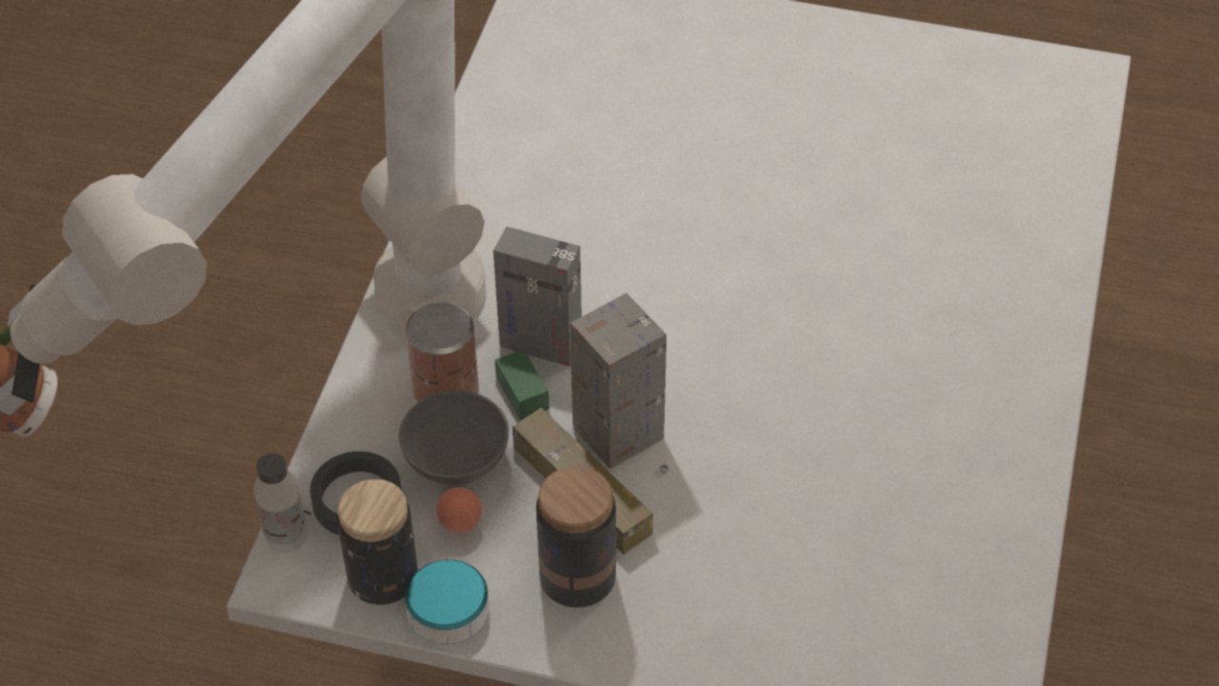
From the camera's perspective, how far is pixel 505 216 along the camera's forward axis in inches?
98.10

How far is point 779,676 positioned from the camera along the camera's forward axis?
6.817 ft

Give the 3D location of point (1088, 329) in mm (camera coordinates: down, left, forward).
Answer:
(-16, -548, 2373)

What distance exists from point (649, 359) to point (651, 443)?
147mm

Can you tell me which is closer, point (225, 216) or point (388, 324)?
point (388, 324)

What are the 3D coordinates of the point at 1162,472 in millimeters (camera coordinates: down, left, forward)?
(198, -849, 3181)

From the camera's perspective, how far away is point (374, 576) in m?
2.09

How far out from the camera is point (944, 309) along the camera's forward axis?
239.4cm

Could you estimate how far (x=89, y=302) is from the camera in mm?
1947

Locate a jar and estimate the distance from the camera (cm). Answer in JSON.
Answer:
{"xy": [576, 536], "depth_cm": 203.2}

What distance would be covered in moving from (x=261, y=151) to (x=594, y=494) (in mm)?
464

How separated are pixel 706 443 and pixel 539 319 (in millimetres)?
230

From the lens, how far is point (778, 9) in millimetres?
2735

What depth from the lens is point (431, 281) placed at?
2.35 meters

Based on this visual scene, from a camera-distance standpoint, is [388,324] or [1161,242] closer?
[388,324]

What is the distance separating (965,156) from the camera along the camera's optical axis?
2555mm

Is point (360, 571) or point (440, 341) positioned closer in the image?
point (360, 571)

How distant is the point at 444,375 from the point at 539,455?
13.7 centimetres
